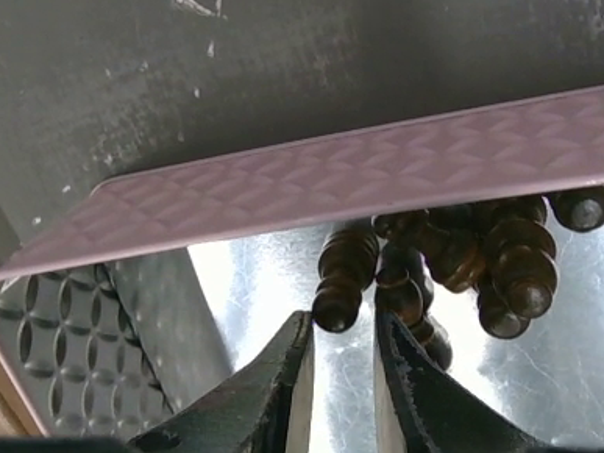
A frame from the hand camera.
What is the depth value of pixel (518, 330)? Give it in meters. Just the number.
0.13
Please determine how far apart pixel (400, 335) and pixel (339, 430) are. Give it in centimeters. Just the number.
8
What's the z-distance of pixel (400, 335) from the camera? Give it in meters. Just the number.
0.12
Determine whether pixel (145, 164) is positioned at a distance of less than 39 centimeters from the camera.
Yes.
